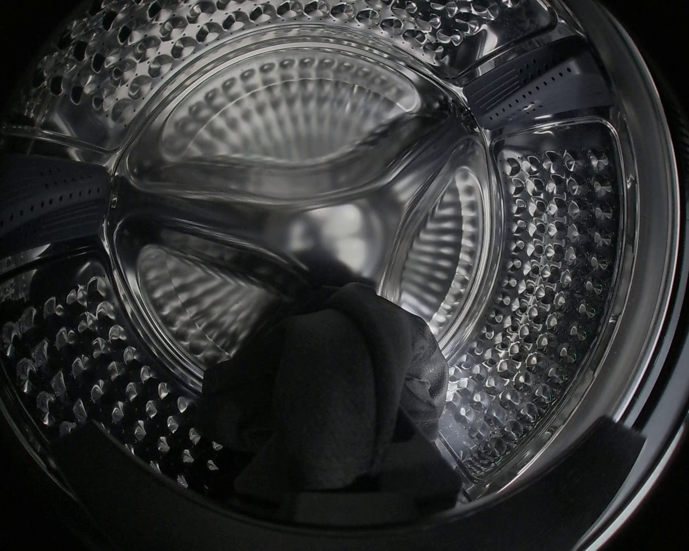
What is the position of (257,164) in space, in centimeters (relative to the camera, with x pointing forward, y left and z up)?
(13.2, 7.1, 9.2)

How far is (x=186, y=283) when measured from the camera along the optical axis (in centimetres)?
15.1

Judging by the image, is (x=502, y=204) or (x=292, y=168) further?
(x=502, y=204)

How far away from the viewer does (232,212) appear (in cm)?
13.6

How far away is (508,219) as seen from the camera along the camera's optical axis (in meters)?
0.203

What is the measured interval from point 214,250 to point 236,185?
59 mm

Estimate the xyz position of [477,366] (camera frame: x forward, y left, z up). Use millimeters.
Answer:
(213, -190, -130)

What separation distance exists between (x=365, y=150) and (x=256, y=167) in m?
0.096

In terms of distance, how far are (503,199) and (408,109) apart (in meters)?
0.177

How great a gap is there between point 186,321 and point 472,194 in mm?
407

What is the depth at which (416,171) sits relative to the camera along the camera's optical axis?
158 millimetres

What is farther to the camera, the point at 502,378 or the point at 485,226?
the point at 485,226

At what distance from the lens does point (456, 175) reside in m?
0.193

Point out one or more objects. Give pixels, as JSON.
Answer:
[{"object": "dark clothes", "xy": [322, 380]}, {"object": "steel drum", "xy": [559, 237]}]

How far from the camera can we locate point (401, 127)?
0.517ft

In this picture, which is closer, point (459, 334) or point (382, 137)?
point (382, 137)

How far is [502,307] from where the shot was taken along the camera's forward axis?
214 mm

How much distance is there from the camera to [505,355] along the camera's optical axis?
0.185 m
